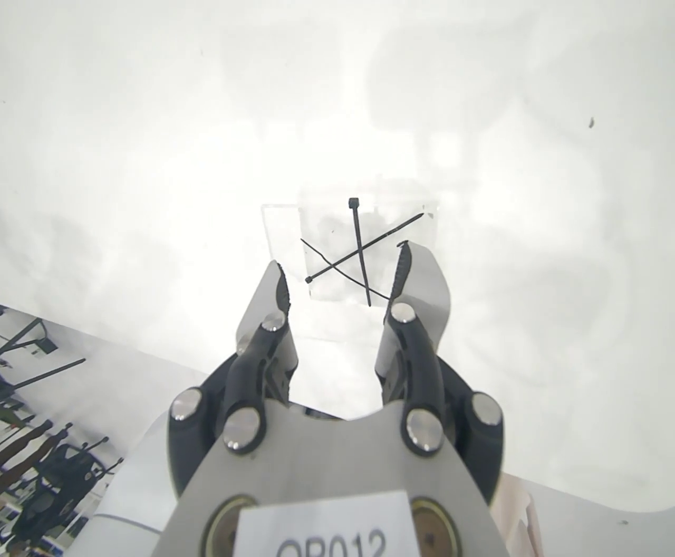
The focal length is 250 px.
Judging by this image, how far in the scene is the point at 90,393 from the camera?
228.2 centimetres

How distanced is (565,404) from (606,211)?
5.77 inches

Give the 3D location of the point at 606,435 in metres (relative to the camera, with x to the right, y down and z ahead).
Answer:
(0.202, 0.128, 0.180)

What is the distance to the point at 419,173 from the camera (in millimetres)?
140

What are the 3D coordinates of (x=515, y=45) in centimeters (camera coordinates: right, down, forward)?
(7.9, -10.1, 10.8)

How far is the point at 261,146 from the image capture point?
156 millimetres

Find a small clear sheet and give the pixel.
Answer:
(279, 220)

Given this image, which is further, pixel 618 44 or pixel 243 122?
pixel 243 122

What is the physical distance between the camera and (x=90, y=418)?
2601 mm

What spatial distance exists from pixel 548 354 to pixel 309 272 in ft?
0.589

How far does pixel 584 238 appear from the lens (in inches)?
5.22

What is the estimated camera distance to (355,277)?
179 millimetres

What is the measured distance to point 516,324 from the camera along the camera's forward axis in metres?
0.163

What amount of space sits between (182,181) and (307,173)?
4.16 inches

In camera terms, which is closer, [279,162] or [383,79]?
[383,79]

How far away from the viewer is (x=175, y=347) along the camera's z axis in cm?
28.4

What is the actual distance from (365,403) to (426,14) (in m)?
0.283

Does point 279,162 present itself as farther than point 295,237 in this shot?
No
